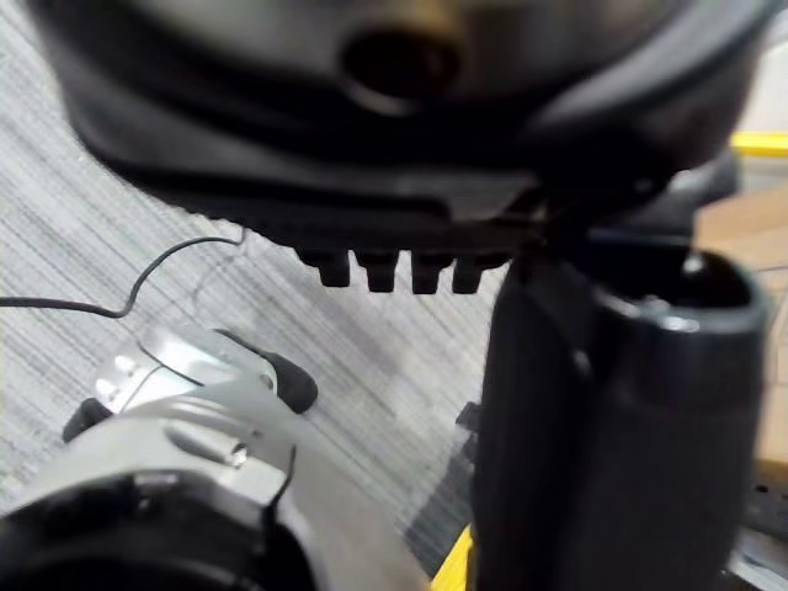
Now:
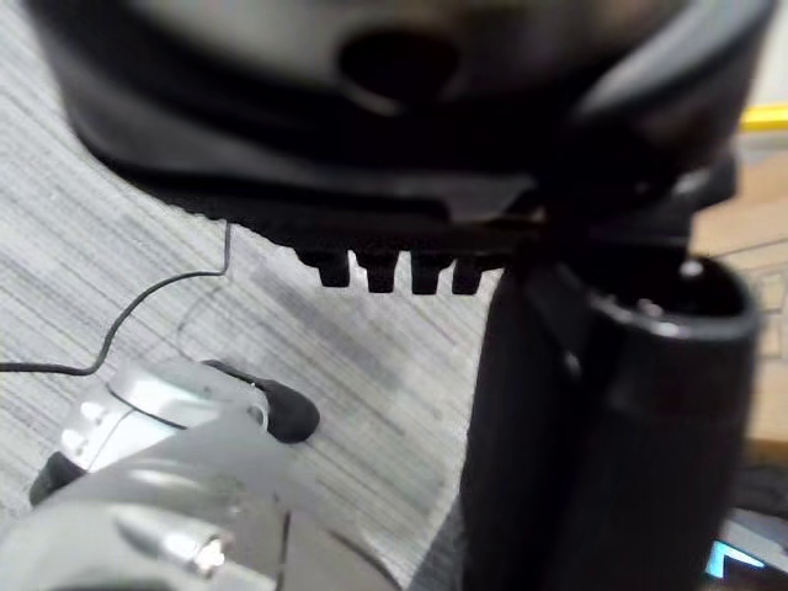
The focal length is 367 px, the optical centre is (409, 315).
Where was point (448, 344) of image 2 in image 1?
[447, 335]
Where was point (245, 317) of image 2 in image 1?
[255, 291]
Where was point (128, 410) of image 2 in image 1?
[157, 366]
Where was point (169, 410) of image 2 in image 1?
[192, 369]
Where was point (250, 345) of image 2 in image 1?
[258, 318]
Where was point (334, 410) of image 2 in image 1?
[332, 388]
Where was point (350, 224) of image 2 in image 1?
on the gripper
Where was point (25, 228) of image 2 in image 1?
[51, 186]
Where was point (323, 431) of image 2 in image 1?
[320, 407]
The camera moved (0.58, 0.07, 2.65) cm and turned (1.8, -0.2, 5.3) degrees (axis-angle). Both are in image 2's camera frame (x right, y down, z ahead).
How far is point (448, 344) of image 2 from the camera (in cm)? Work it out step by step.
In image 1: (447, 335)
Lens distortion: small
Corrected for the turn = (447, 335) rotated by (-1.8, 0.2, -5.3) degrees = (451, 343)
Shift in x = 451 - 448 = 3 px, too small to triangulate
Depth by eye ≈ 73.1 cm
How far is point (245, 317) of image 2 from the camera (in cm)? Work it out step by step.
In image 1: (255, 291)
Lens distortion: small
Corrected for the turn = (255, 291) rotated by (-1.8, 0.2, -5.3) degrees = (256, 317)
Shift in x = 256 - 245 = 11 px
Pixels from centre = 256 - 409 = -153 px
Depth = (focal length * move right - pixels from centre * move ahead) / shift = (367 * 0.58 - (-153) * 2.65) / 11 = (212.86 - (-405.45)) / 11 = 618.31 / 11 = 56.2 cm
